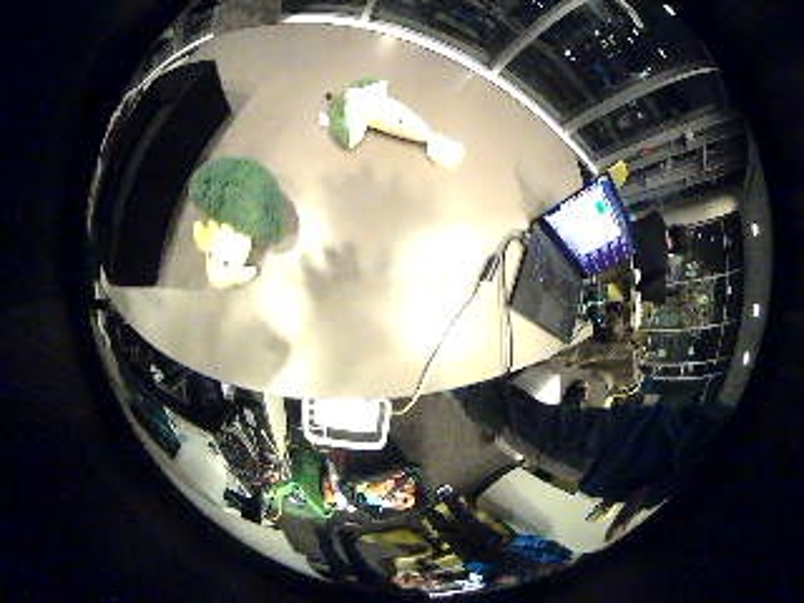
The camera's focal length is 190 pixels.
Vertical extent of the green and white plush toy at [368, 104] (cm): 5.9
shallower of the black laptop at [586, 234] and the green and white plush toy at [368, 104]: green and white plush toy
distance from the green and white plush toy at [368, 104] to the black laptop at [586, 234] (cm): 62.8
